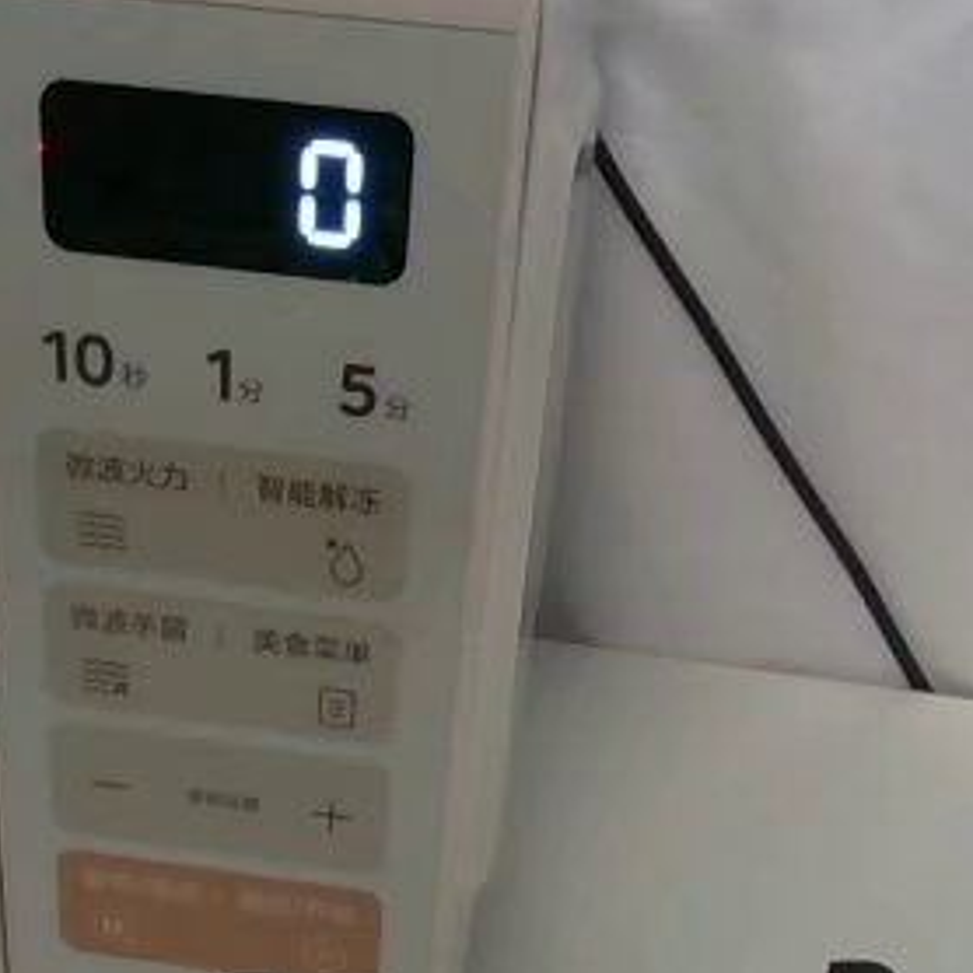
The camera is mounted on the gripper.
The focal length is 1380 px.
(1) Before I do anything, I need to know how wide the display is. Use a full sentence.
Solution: The physical width of the display comes out to 2.4 cm.
